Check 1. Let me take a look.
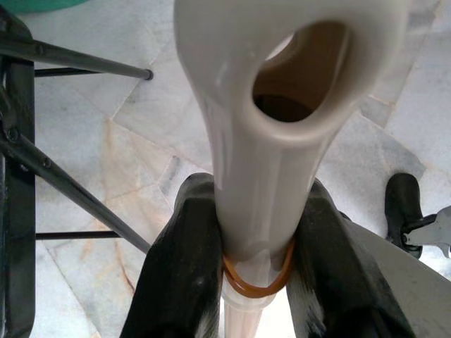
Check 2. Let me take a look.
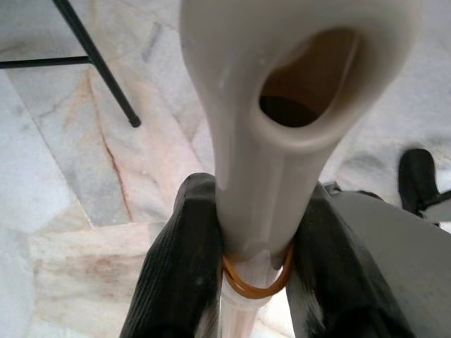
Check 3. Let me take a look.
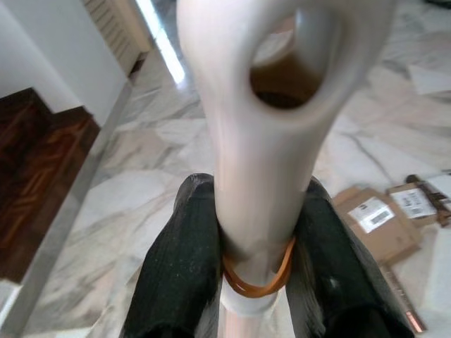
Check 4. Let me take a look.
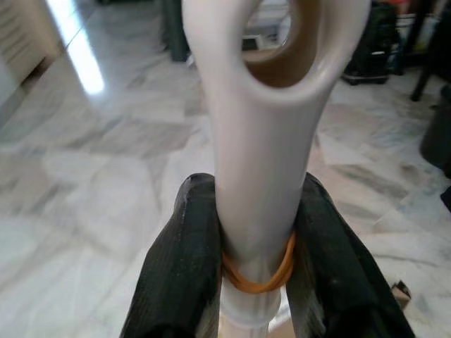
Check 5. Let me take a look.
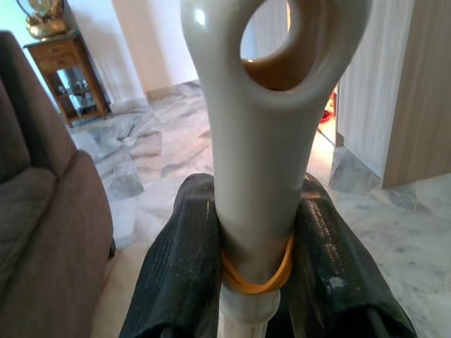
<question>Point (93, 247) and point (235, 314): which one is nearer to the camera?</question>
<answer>point (235, 314)</answer>
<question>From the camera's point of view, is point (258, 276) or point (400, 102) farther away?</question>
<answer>point (400, 102)</answer>
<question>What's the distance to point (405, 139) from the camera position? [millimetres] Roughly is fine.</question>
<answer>1072</answer>
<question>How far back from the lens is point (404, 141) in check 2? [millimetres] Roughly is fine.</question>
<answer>626</answer>
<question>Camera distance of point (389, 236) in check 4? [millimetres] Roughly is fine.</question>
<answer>937</answer>
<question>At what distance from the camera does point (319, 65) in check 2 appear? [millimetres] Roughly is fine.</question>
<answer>63</answer>
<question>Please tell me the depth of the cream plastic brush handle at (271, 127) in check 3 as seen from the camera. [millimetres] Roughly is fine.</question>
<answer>65</answer>
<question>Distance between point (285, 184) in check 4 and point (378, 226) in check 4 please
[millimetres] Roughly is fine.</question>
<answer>1045</answer>
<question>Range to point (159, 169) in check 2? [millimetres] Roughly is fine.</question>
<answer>682</answer>
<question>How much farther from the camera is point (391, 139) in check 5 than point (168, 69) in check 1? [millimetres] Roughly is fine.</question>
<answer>404</answer>
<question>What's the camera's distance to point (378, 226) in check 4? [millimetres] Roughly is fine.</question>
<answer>962</answer>
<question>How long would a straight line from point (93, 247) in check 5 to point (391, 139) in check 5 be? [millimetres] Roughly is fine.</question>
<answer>1089</answer>
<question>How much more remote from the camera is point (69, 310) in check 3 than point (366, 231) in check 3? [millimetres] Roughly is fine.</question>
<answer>146</answer>
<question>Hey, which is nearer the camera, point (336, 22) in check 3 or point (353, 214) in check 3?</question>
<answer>point (336, 22) in check 3</answer>
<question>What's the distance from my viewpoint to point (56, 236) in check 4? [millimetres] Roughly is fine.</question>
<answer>970</answer>
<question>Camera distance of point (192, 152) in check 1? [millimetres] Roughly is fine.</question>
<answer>666</answer>
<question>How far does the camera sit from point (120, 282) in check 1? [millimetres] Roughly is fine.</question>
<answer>702</answer>
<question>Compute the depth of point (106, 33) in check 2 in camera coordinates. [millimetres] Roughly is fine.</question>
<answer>680</answer>
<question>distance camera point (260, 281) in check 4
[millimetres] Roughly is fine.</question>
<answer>76</answer>
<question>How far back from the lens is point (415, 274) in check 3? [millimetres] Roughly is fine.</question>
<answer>756</answer>
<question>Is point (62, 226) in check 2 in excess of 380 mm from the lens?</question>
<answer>Yep</answer>
